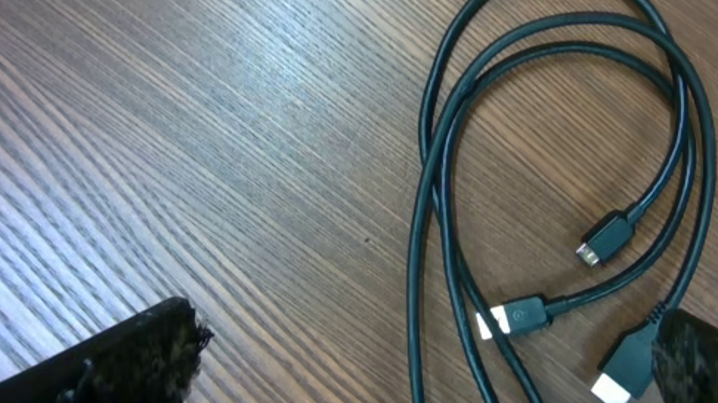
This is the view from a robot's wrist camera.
How far does the black connector at pixel (610,233) sit to either side of the jaws in inches? Right: 3.2 inches.
How far ahead of your fingertips is the black connector at pixel (610,233), counting only the way the gripper faces in inches? 4.2 inches.
